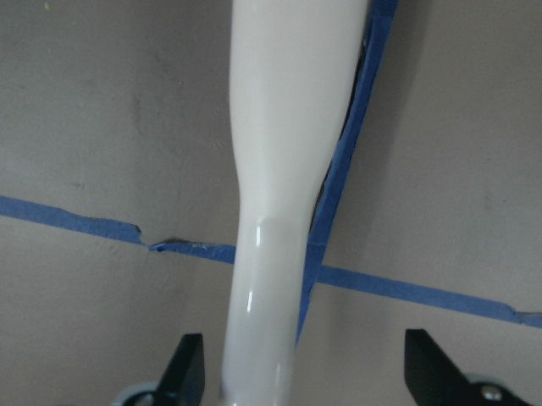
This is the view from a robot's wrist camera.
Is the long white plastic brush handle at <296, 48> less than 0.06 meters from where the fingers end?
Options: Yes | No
No
